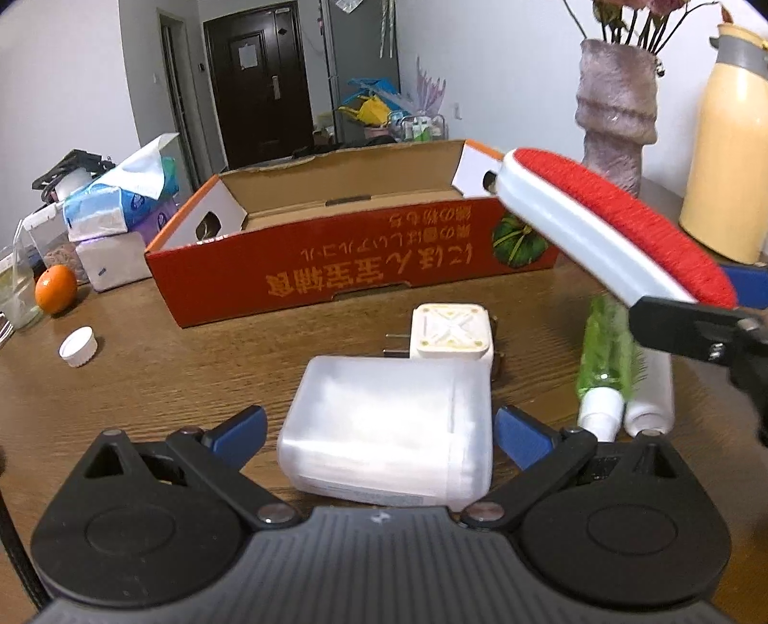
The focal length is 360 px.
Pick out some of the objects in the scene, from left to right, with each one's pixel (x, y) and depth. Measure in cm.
- blue tissue pack: [98, 210]; 27.9 cm
- red cardboard box: [315, 230]; 22.7 cm
- translucent plastic box: [388, 432]; 13.2 cm
- white power adapter: [466, 331]; 18.2 cm
- white bottle cap: [601, 413]; 14.0 cm
- green bottle: [604, 383]; 15.2 cm
- gray vase: [617, 110]; 35.1 cm
- white bottle cap: [637, 420]; 14.1 cm
- white tube: [651, 407]; 13.6 cm

